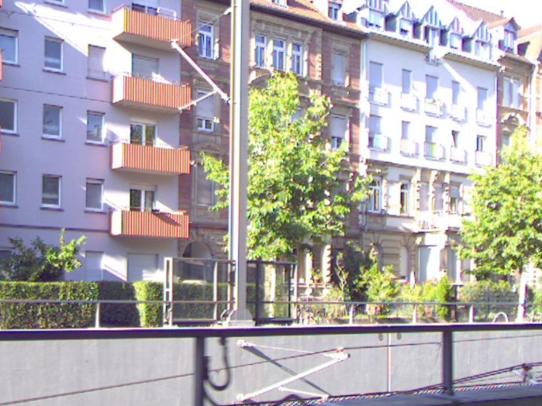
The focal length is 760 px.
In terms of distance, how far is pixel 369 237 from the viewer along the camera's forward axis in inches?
1808

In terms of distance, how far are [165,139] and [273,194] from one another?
11999mm

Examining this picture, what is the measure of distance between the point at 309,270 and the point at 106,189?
13051mm

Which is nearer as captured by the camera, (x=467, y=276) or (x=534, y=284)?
(x=467, y=276)

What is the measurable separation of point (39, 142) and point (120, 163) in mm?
4163

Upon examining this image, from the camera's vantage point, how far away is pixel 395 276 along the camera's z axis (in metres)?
47.1

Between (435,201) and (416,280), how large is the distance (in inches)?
405

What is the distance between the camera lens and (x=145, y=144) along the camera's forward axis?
113 feet

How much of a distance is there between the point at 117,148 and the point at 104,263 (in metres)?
4.97

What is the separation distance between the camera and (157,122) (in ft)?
119

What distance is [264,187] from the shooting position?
2894 centimetres

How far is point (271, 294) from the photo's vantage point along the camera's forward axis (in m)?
15.0

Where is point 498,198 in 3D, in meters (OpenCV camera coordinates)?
(9.58, -0.05, 36.35)

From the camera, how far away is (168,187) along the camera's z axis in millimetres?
36343

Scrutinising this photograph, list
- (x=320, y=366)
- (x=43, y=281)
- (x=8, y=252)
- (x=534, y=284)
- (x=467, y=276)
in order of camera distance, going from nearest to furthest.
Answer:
(x=320, y=366), (x=43, y=281), (x=8, y=252), (x=467, y=276), (x=534, y=284)

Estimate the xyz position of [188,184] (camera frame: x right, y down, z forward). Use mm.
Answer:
(-4047, -850, 37027)

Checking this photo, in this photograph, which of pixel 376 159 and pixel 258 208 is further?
pixel 376 159

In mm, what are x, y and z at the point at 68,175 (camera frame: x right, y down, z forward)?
(-8831, -1221, 32688)

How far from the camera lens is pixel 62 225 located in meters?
32.3

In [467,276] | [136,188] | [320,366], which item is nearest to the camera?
[320,366]

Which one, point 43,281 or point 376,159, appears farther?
point 376,159

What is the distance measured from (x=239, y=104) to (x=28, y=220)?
63.3ft

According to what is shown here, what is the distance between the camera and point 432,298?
130ft
